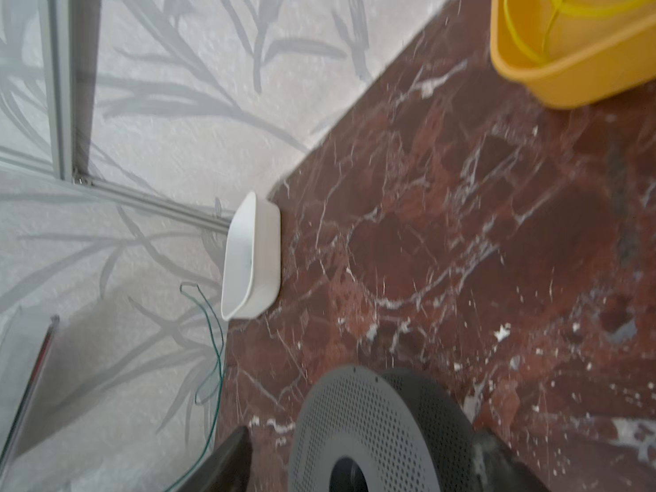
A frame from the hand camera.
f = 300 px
| the gray spool at [382, 444] vert. offset from the tool axis, wrist cam | down: 13.4 centimetres |
| offset to the yellow tub at [606, 54], gripper frame | right: 15.1 centimetres; up: 11.4 centimetres; forward: 15.0 centimetres |
| lateral move to align with the gray spool at [382, 444] | right: 2.1 centimetres |
